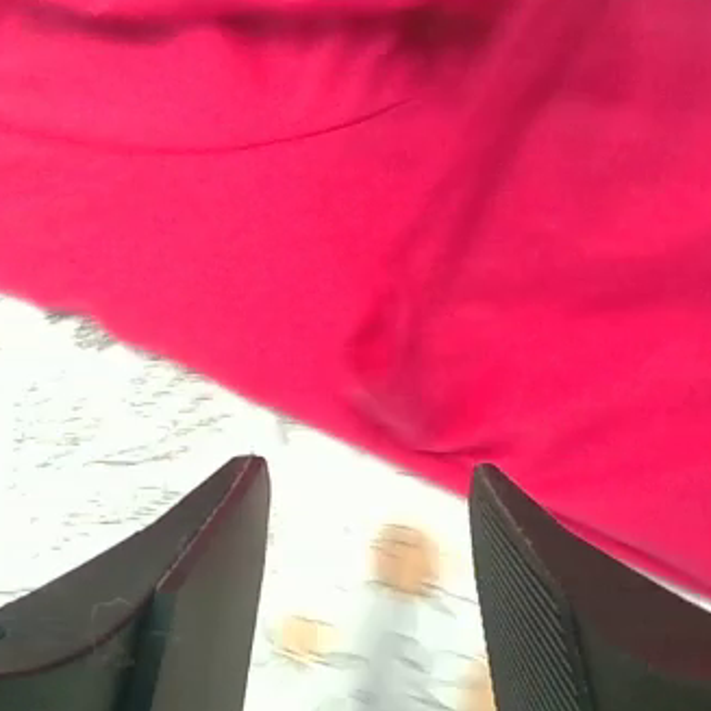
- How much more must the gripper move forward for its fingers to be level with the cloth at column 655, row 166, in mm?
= 114
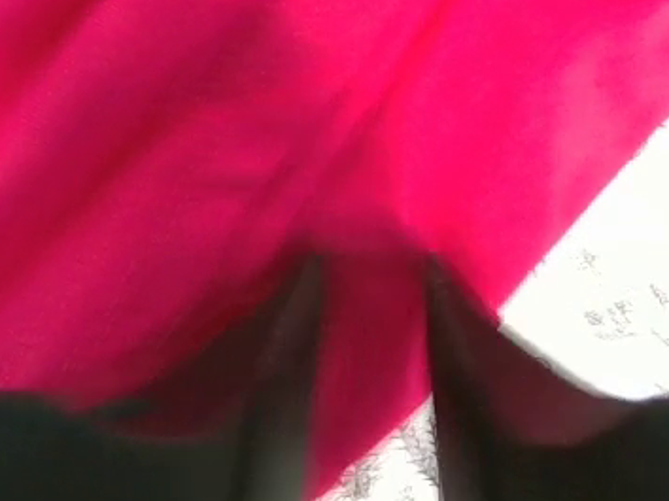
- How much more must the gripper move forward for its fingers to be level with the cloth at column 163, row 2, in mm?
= 25
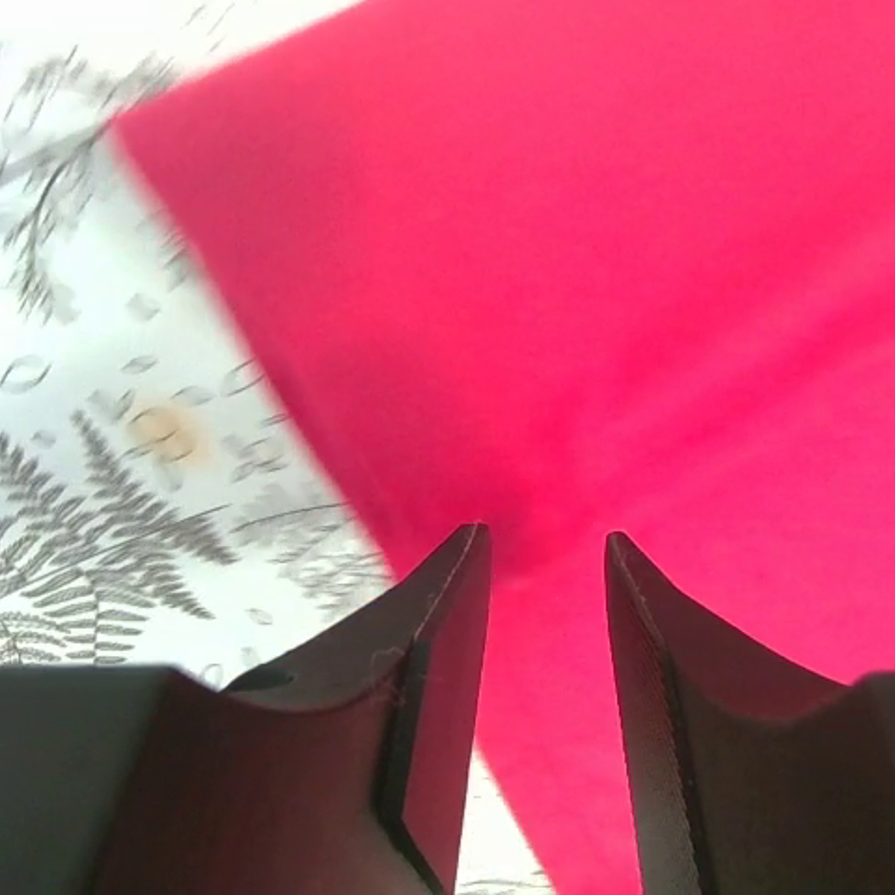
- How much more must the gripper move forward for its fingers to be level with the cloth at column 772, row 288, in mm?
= 61
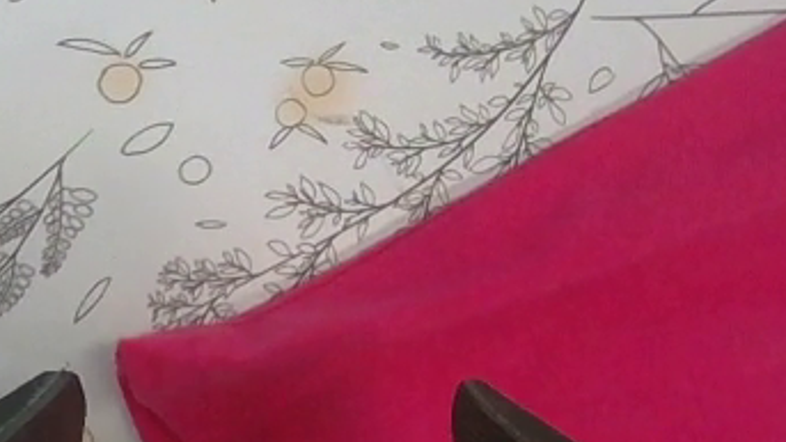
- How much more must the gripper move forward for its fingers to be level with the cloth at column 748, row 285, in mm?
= 47
